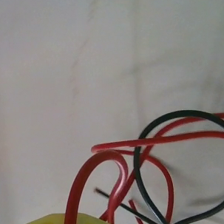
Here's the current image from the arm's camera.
Question: Which is farther away in this picture, the spot at pixel (59, 63) or the spot at pixel (198, 155)?
Answer: spot at pixel (59, 63)

Question: i need the depth for the spot at pixel (2, 210)
Use mm. Just the number.
Answer: 344

Question: Measure the spot at pixel (2, 210) to the spot at pixel (59, 63), straight line. Use mm. Just the number.
Answer: 227

Question: Would you say the spot at pixel (165, 223) sits under 100 mm away from the camera?
Answer: no

Question: delta depth the spot at pixel (6, 162) vs the spot at pixel (145, 150) (mm)? Just the number.
Answer: 118

Question: In this picture, how far from the camera is the spot at pixel (54, 202) (mm)? Just the number.
Answer: 269

